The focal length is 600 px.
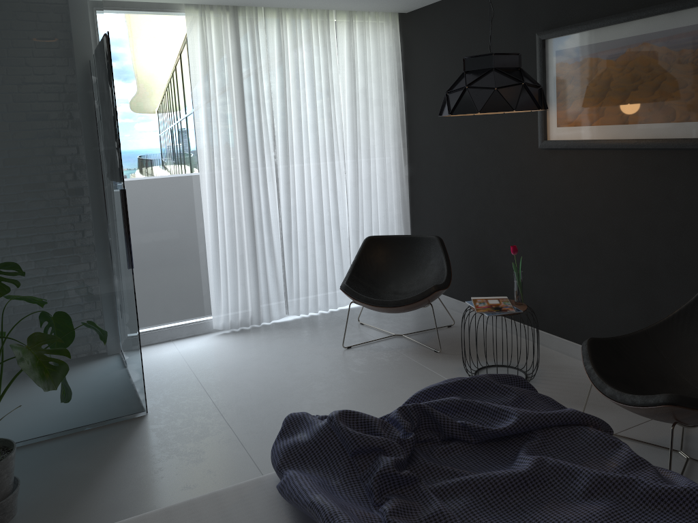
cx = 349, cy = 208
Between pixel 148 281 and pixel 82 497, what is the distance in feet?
6.83

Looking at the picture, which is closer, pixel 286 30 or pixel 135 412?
pixel 135 412

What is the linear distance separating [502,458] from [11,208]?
2.56 m

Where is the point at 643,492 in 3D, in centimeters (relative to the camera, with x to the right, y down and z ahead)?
(75, 72, 153)

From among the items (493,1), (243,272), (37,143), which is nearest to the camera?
(37,143)

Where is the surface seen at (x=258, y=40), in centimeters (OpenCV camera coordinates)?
(-70, -128, 461)

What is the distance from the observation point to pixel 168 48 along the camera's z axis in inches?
176

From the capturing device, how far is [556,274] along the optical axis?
154 inches

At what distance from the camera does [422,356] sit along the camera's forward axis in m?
4.00

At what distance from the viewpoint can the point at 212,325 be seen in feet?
15.6

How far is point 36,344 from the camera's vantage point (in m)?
2.24

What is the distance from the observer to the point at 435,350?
407cm

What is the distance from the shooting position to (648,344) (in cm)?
291

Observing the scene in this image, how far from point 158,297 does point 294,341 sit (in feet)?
3.63

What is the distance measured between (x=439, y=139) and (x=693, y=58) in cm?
218

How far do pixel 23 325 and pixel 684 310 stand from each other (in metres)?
3.29

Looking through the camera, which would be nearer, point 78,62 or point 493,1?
point 78,62

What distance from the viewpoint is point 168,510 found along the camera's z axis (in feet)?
5.82

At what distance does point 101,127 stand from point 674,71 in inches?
116

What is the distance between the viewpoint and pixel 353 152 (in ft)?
16.7

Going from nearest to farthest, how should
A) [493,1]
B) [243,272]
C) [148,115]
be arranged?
[493,1], [148,115], [243,272]

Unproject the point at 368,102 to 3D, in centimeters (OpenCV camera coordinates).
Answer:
(16, -89, 507)
